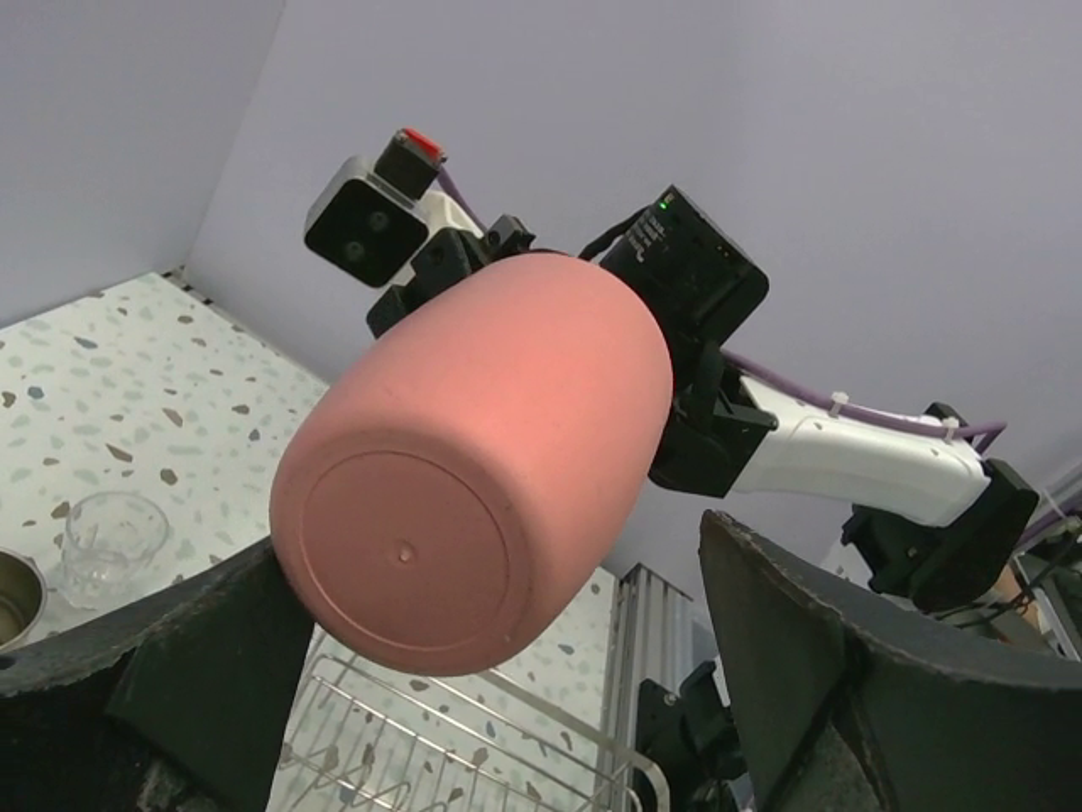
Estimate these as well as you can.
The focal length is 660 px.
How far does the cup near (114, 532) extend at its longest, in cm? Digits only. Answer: 8.6
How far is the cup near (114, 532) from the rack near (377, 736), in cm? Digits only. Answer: 26.2
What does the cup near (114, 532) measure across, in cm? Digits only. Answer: 6.1
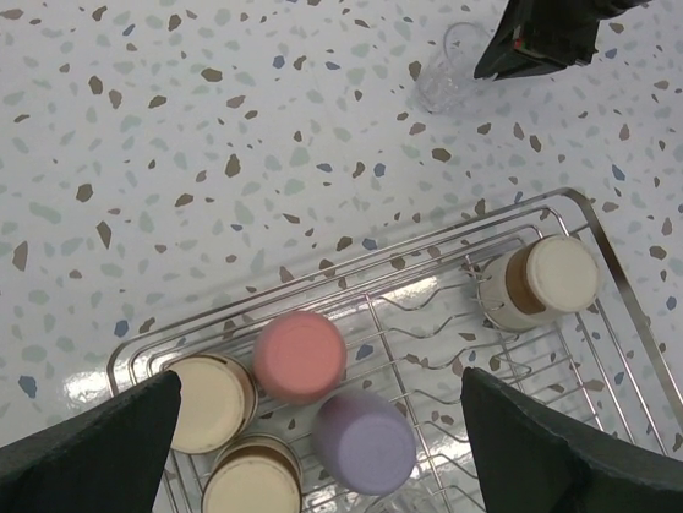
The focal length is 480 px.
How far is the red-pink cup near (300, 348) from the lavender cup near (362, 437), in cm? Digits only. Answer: 7.1
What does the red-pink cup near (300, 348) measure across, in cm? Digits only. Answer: 6.1
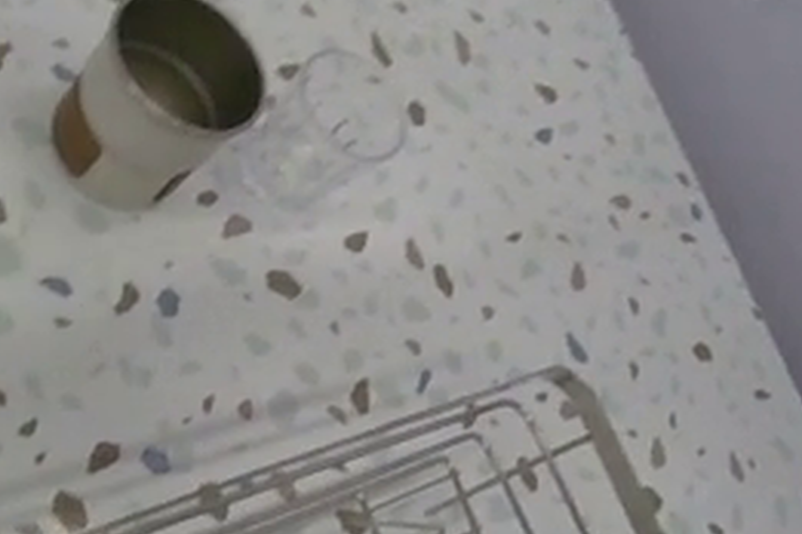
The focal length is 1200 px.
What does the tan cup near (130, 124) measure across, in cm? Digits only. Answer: 6.6
